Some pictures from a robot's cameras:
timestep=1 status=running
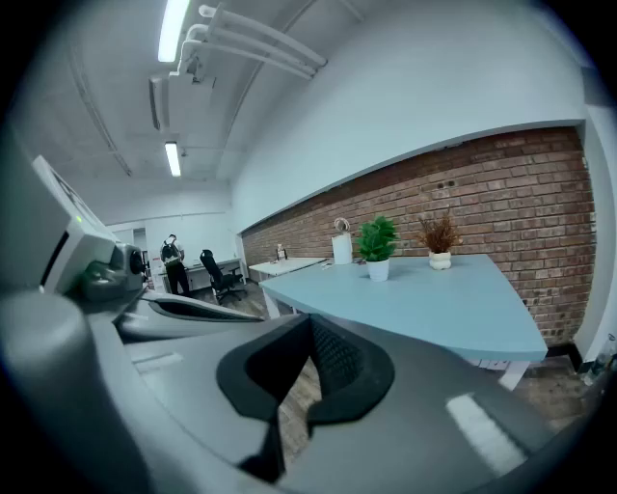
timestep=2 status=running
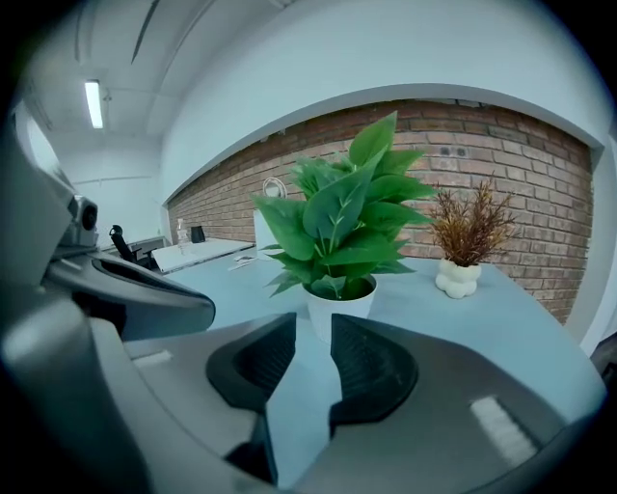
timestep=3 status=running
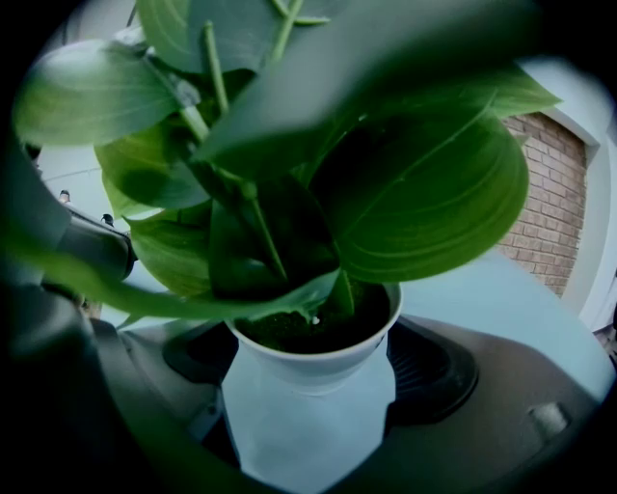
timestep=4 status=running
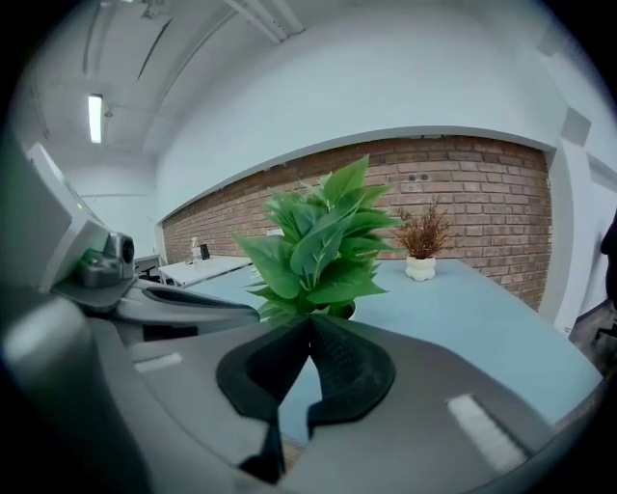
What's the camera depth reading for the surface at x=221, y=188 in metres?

1.20 meters

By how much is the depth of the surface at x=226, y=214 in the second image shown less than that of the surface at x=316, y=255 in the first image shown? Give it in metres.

0.51 meters

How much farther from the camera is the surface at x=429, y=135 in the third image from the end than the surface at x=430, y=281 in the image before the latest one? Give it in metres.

0.17 meters

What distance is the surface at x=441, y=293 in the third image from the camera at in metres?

0.18 meters

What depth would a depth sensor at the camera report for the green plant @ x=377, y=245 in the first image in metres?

0.56 meters

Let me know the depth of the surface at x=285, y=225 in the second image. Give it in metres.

0.12 meters

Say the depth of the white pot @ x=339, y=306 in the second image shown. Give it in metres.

0.16 meters

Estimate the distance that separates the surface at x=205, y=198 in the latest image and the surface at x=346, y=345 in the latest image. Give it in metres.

1.80 meters

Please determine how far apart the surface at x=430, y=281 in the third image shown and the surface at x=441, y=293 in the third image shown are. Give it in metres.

0.04 meters

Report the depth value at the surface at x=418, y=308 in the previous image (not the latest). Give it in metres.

0.17 meters

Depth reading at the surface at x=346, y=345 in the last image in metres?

0.07 meters

